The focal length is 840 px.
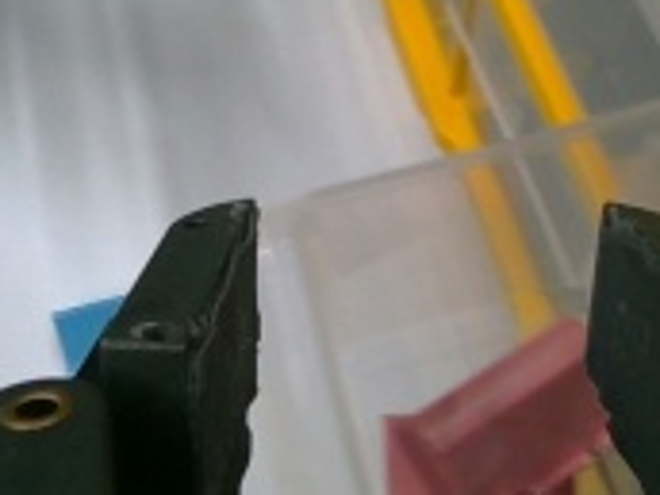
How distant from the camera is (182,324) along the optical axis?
74 millimetres

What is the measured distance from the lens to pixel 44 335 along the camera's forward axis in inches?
13.28

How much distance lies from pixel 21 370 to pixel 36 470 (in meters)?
0.29

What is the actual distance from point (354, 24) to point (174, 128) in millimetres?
102

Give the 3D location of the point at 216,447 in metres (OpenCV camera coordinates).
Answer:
(-0.010, 0.018, 0.078)

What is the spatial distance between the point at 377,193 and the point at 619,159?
45 mm

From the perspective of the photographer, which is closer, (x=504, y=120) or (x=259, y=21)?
(x=504, y=120)

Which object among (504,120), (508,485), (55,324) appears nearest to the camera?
(508,485)

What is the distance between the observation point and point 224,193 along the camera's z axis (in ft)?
1.19

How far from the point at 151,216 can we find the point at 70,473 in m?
0.30

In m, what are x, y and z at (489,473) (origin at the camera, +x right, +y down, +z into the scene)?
(0.033, 0.047, 0.176)

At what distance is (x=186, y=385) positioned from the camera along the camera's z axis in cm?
7.2

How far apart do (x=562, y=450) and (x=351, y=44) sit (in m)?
0.26

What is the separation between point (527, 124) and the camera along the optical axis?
0.832 ft

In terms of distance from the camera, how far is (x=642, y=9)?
0.16 m

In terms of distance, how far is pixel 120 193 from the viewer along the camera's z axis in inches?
14.34

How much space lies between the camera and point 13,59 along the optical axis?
1.301ft

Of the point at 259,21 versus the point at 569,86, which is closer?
the point at 569,86

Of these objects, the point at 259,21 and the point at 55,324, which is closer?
the point at 55,324

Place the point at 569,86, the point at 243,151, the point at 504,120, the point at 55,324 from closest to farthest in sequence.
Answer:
the point at 569,86 < the point at 504,120 < the point at 55,324 < the point at 243,151

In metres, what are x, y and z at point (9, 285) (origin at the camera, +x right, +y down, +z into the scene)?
(-0.132, 0.016, 0.347)

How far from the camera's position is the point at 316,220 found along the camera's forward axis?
141 millimetres

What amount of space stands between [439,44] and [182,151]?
4.88 inches
